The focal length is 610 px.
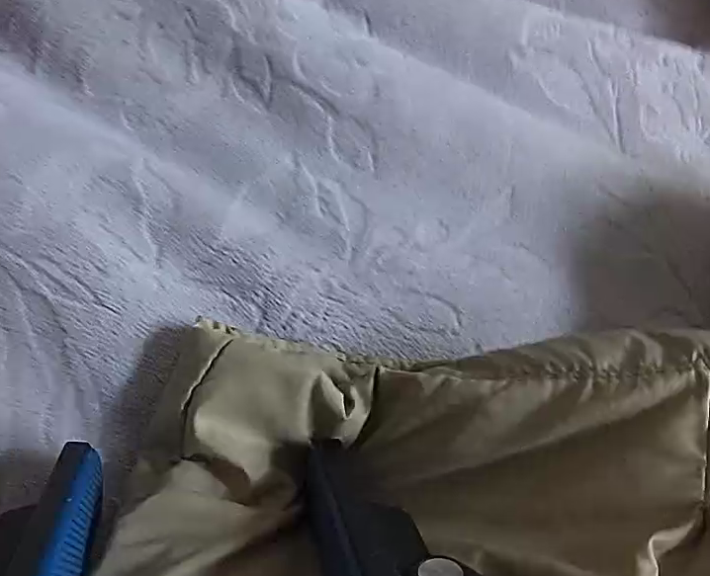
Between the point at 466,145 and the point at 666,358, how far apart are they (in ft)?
0.27

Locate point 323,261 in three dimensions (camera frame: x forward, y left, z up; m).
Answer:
(0.149, 0.008, 0.006)

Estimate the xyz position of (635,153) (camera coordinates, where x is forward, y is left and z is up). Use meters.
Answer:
(0.189, -0.097, 0.044)

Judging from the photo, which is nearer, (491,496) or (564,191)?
(491,496)

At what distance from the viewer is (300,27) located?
179 mm

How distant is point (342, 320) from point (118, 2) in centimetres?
12.5

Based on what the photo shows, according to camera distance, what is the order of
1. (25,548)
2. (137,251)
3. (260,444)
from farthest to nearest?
(137,251)
(260,444)
(25,548)

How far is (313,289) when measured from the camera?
0.14 meters

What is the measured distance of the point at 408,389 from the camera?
12.6cm

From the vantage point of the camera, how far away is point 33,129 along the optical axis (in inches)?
5.81

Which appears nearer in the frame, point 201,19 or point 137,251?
point 137,251

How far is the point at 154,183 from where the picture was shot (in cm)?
14.9

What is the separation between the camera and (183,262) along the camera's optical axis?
0.462ft

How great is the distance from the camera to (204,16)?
174 millimetres

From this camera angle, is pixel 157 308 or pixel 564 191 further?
pixel 564 191

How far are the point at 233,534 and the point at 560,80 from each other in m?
0.17

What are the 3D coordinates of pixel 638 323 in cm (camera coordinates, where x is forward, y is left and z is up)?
(16.1, -8.2, -0.9)

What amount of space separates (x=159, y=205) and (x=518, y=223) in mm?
97

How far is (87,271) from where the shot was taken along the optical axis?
0.13 metres

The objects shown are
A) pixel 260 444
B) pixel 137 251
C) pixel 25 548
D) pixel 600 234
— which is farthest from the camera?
pixel 600 234

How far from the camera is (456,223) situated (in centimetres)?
16.2

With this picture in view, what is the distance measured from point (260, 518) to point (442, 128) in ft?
0.39

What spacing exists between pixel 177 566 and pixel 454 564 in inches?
2.16
